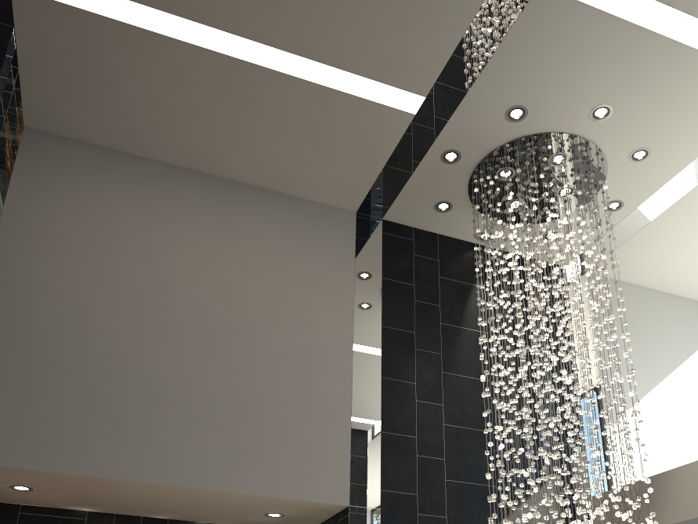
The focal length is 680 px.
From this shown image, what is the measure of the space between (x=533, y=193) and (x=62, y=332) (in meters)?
4.41

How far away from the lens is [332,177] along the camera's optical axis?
273 inches

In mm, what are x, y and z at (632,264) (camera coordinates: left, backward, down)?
(-3288, -8049, 46)

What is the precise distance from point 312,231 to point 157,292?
174 cm

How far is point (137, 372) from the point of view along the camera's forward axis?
5.60 metres

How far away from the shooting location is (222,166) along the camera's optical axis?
6851 millimetres

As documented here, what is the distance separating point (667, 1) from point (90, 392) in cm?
521

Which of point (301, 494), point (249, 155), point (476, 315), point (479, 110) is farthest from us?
point (476, 315)

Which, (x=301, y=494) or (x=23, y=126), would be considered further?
(x=23, y=126)

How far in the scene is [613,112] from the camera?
6.21 meters

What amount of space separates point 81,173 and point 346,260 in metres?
2.58

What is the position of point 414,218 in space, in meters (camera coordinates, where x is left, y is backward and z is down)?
(-0.69, -7.44, -0.44)

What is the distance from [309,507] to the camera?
5680mm

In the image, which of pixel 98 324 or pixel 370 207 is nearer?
pixel 98 324

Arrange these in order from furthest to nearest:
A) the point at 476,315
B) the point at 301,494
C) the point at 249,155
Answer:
the point at 476,315 > the point at 249,155 > the point at 301,494

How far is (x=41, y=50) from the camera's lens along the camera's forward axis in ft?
19.1

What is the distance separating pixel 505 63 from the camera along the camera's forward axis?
582 centimetres

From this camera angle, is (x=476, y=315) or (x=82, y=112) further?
(x=476, y=315)

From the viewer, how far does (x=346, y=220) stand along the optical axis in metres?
7.27

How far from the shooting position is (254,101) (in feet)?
20.3

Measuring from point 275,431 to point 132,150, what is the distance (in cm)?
300

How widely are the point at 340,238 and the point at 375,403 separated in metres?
1.79

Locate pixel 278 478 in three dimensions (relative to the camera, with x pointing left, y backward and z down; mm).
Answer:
(604, -5522, 1814)
